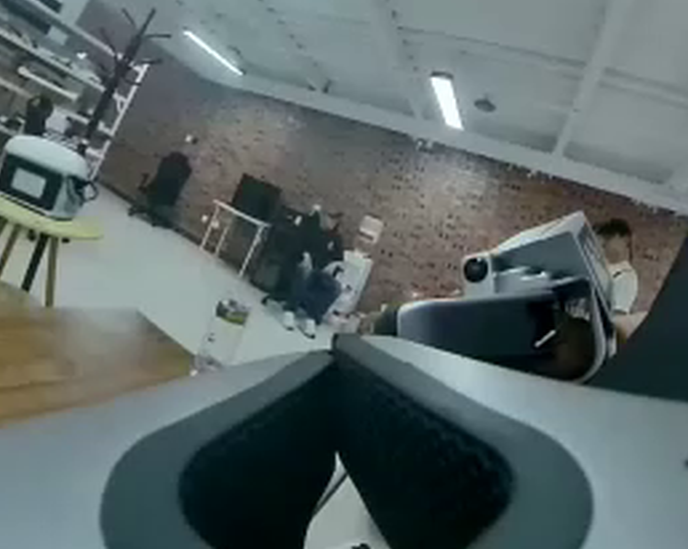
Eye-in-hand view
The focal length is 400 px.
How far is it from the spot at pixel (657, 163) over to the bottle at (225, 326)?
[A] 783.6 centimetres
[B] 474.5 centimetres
[B]
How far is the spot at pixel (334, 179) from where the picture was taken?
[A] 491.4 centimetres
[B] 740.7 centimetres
[A]
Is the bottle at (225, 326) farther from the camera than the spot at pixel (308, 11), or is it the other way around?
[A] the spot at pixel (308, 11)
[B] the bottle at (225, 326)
[A]
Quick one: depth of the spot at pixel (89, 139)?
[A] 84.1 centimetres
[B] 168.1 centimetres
[B]
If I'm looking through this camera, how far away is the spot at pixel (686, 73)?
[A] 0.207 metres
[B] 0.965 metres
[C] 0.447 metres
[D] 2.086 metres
[D]
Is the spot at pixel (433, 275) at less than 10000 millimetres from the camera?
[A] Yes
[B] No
[A]
